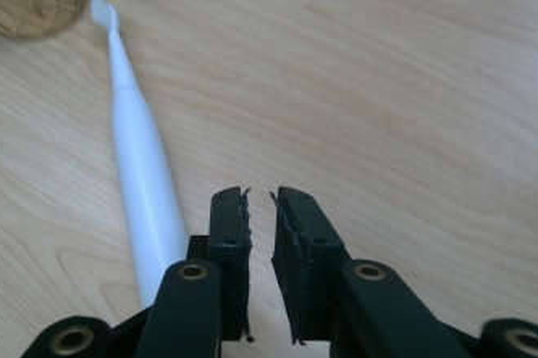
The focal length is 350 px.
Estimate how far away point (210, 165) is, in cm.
18.5
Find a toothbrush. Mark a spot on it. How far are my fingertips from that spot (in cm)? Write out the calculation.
Where the fingertips would meet: pixel (256, 220), depth ≈ 11.2 cm
Toothbrush: pixel (159, 237), depth ≈ 15.4 cm
Ahead = object depth − fingertip depth = 15.4 − 11.2 = 4.2 cm
Right of the fingertips ≈ -3.9 cm
Down from the fingertips ≈ 1.1 cm
Distance = √(ahead² + right² + down²) = √(4.2² + (-3.9)² + 1.1²) = 5.8 cm
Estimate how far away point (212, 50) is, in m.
0.224
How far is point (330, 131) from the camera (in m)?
0.194
